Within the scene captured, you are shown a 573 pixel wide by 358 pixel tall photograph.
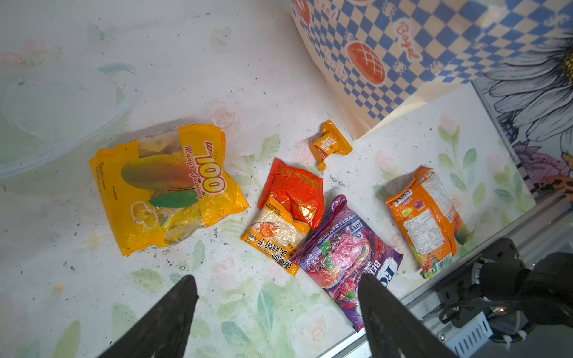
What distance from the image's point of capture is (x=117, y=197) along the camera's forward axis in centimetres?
23.9

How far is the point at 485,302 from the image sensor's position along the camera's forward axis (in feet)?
1.15

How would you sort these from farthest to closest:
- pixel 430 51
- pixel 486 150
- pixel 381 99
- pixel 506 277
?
pixel 486 150
pixel 506 277
pixel 381 99
pixel 430 51

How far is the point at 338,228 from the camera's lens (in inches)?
11.91

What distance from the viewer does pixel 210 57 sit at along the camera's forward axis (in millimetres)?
361

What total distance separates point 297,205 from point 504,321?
43.7 cm

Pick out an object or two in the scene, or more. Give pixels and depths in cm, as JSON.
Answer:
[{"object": "yellow mango gummy packet", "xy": [164, 188], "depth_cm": 24.5}]

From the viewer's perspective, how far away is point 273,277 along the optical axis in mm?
310

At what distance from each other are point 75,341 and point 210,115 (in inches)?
13.13

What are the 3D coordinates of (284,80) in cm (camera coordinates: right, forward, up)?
(1.0, 37.9, 16.1)

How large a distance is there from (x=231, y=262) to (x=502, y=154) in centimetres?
61.1

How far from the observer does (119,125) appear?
1.025 feet

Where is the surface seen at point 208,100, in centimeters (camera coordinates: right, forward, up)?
(-12.2, 34.5, 11.5)

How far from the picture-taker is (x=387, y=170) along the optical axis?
385 mm

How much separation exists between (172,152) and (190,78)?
6.28 inches

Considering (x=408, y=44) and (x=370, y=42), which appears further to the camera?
(x=370, y=42)

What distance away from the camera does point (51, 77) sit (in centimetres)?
30.8

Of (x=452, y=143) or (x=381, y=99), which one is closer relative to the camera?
(x=381, y=99)
